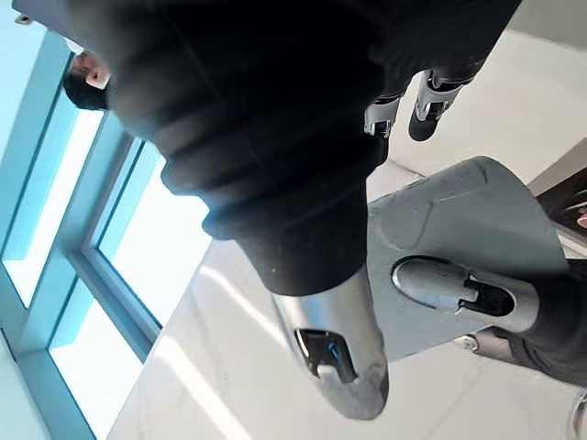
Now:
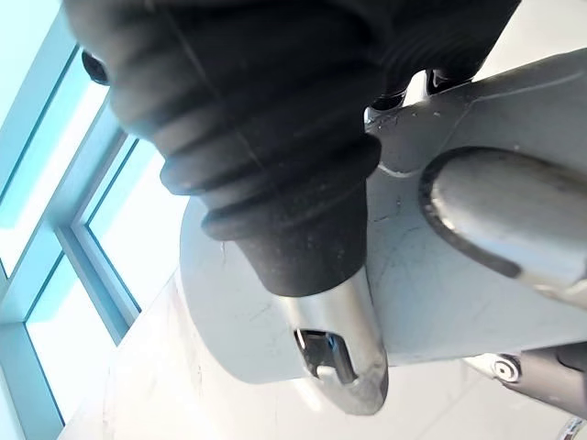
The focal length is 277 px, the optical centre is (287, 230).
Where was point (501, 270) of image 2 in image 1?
[459, 305]
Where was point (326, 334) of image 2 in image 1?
moved
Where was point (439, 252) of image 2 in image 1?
[416, 293]
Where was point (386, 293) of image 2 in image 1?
[383, 324]
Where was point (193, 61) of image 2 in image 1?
on the gripper
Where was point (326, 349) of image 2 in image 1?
moved
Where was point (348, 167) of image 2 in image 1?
on the gripper
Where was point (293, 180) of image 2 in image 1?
on the gripper
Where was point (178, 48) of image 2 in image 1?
on the gripper
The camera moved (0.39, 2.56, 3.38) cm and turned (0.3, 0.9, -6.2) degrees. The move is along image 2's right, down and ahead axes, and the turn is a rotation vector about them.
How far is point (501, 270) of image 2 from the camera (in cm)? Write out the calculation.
Match in image 1: (459, 305)
Lens distortion: small
Without the rotation = (459, 305) rotated by (-0.3, -0.9, 6.2) degrees = (444, 324)
Parallax in x = 444 - 501 = -57 px
Pixels from centre = 444 - 287 = 157 px
Depth = (focal length * move right - pixels from centre * move ahead) / parallax = (277 * 0.39 - 157 * 3.38) / (-57) = (108.03 - 530.66) / (-57) = -422.63 / (-57) = 7.4 cm
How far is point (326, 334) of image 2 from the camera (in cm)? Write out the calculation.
Match in image 1: it moved, so can't triangulate
Depth by eye: about 7.6 cm
